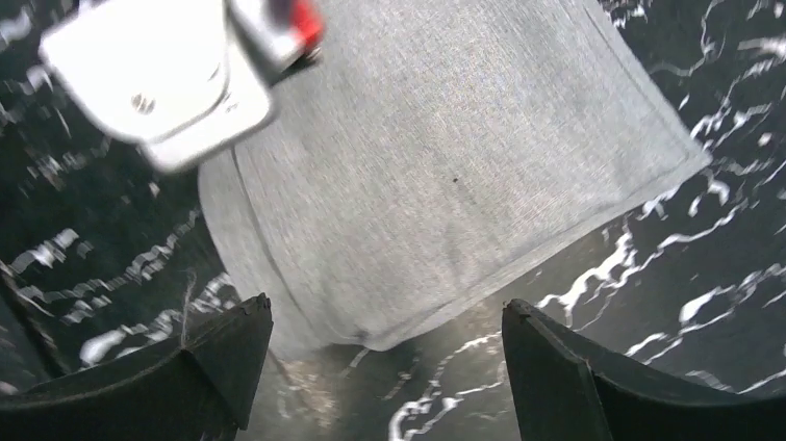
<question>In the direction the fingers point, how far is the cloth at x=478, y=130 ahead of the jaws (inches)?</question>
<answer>6 in</answer>
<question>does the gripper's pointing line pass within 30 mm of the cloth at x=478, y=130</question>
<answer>nope</answer>
